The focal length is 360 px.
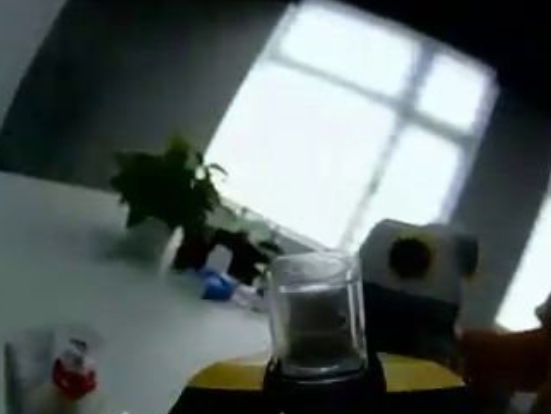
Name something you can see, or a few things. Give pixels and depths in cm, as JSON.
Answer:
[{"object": "potted plant", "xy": [168, 190], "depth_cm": 101.4}]

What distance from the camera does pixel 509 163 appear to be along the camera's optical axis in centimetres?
210.2

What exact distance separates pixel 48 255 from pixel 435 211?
2200 millimetres

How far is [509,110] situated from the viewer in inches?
83.12

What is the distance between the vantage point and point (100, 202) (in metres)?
1.365

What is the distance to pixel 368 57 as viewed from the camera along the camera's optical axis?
7.753 ft

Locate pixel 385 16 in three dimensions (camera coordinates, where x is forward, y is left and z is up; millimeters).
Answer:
(2343, -794, 1423)

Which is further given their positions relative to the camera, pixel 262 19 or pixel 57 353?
pixel 262 19

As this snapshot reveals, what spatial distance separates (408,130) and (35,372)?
2.434 meters

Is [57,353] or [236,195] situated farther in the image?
[236,195]

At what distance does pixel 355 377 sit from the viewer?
0.313 ft

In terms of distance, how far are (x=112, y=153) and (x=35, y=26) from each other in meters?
1.213

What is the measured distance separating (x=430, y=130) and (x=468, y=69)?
1.891 ft

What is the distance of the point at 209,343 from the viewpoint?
0.713m

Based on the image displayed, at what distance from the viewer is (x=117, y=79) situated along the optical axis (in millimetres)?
2608

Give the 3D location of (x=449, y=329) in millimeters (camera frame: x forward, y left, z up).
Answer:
(202, -108, -79)

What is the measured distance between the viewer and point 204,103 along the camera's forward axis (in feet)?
8.313
